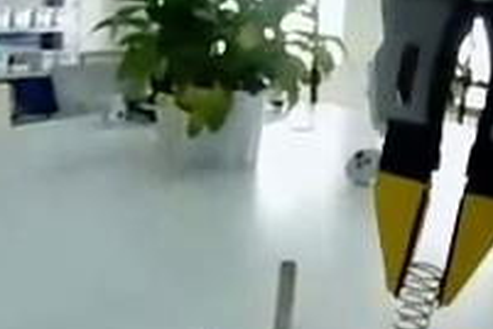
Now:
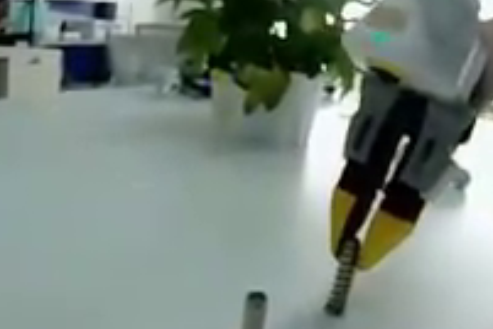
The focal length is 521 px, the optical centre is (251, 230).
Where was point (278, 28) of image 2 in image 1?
[217, 46]
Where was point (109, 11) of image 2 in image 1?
[55, 40]
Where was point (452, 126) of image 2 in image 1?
moved
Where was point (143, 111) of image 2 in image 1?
[91, 141]
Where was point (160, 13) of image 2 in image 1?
[99, 40]
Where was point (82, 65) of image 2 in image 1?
[31, 97]
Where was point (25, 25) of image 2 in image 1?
out of view
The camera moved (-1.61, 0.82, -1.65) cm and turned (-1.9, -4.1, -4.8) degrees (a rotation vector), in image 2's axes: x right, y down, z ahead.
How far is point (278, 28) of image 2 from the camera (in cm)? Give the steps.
Same point in image 1: (217, 46)
Lens distortion: too large to triangulate
Depth ≈ 79.5 cm
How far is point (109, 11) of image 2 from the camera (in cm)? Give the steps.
Same point in image 1: (55, 40)
Lens distortion: too large to triangulate
Depth ≈ 587.1 cm
